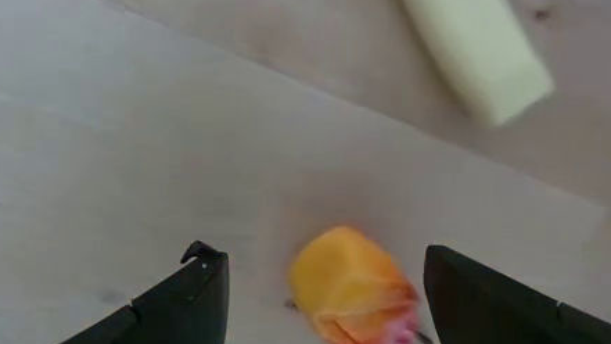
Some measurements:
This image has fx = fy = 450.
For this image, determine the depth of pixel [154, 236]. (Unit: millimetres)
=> 108
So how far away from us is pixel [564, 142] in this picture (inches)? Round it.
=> 5
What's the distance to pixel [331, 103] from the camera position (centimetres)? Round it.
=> 11
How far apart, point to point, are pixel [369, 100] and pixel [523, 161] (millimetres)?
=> 49
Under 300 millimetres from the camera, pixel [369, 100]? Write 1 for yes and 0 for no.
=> 1
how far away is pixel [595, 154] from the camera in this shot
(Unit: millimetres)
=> 132
